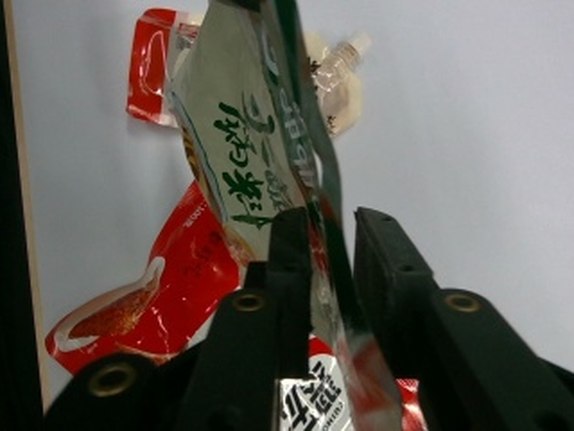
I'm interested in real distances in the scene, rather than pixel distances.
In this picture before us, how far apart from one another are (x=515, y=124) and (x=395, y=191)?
0.131m

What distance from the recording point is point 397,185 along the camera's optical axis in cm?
29.0

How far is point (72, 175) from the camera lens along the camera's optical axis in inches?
9.79

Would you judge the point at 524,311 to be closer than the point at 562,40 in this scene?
Yes

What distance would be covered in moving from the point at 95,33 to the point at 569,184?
0.386 m

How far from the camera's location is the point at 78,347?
0.701 ft

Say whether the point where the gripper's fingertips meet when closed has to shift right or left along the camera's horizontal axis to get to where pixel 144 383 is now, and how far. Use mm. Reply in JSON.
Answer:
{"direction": "left", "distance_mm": 32}

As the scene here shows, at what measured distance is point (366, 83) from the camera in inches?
11.94

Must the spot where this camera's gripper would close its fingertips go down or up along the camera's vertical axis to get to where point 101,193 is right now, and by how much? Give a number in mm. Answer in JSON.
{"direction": "up", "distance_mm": 23}

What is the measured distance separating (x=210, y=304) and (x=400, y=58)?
9.51 inches

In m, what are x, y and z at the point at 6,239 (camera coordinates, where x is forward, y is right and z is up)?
(0.264, -0.188, -0.016)

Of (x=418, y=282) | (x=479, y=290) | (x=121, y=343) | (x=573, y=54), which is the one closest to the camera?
(x=418, y=282)

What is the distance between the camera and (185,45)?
0.257 metres

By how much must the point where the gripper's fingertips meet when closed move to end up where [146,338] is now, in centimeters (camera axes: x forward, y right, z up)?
(10.5, -9.0, -6.0)

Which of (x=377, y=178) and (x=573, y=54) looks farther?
(x=573, y=54)

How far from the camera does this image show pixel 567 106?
337mm

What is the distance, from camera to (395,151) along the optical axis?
0.969 feet

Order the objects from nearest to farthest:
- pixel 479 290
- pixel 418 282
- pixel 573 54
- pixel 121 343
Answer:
pixel 418 282
pixel 121 343
pixel 479 290
pixel 573 54

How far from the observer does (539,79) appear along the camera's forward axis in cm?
33.7

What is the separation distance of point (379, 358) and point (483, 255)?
0.253 m

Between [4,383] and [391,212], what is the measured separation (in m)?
0.301

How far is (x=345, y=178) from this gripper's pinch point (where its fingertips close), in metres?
0.177

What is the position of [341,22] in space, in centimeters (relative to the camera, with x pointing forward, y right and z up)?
(31.1, 4.4, 15.5)

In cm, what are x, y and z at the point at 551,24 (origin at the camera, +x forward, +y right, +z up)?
(35.3, 24.6, 17.8)

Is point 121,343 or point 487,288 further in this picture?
point 487,288

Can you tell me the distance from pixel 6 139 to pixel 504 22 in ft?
1.353

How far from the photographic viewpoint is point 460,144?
12.11 inches
